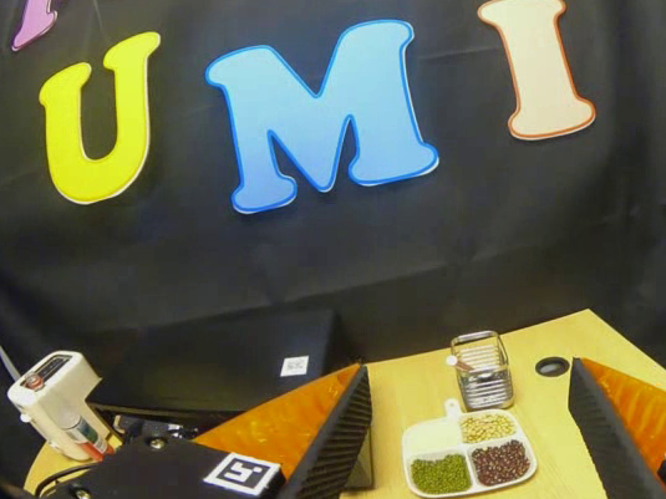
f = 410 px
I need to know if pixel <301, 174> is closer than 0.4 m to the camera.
No
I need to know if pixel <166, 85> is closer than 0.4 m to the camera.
No
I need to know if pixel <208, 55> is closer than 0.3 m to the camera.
No
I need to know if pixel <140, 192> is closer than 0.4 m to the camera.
No
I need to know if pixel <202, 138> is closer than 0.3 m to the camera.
No
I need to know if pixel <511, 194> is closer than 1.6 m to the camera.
Yes
